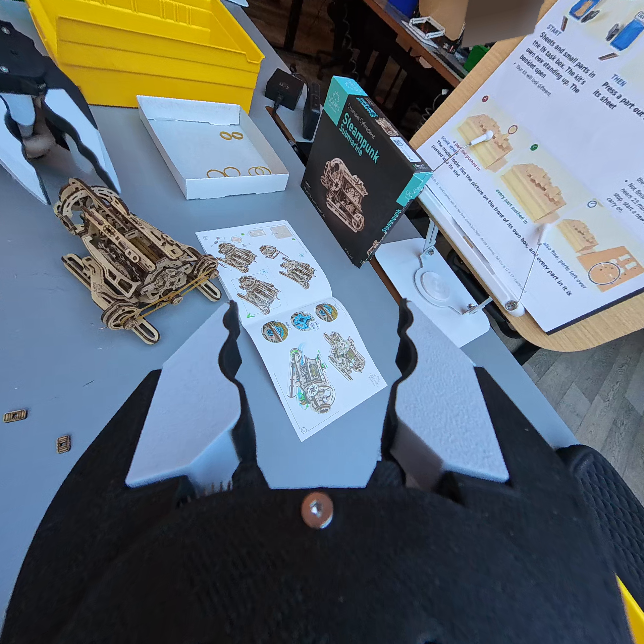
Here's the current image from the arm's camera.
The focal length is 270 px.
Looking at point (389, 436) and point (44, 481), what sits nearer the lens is point (389, 436).
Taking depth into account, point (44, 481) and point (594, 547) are thirty-two centimetres apart.
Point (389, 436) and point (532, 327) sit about thirty-three centimetres from each other.
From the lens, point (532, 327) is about thirty-one centimetres away.
